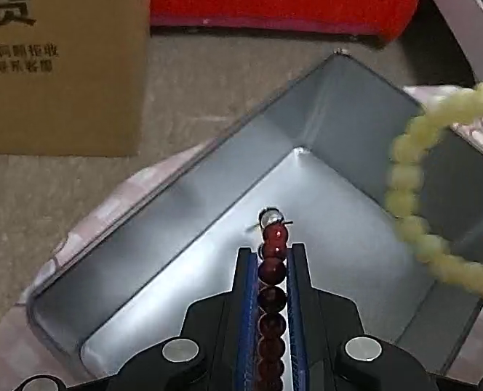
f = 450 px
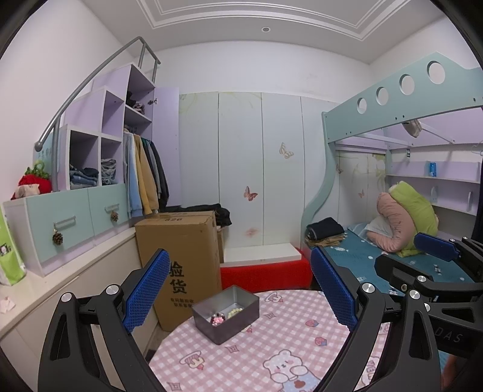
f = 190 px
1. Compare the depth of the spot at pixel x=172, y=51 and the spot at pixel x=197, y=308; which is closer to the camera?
spot at pixel x=197, y=308
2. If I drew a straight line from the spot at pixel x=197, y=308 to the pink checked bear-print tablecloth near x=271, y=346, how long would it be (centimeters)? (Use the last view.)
19.7
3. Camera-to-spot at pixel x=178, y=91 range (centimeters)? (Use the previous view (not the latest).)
115.0
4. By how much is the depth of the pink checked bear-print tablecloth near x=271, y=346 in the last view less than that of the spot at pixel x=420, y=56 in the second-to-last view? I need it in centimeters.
103.6
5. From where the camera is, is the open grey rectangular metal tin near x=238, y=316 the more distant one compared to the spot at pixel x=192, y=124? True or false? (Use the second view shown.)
False
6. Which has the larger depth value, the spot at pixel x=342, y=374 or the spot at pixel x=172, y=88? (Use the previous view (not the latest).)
spot at pixel x=172, y=88
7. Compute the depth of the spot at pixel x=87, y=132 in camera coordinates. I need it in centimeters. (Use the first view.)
95.1
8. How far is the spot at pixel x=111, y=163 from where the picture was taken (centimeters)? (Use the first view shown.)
102.3
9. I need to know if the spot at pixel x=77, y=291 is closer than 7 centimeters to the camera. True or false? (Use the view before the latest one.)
False
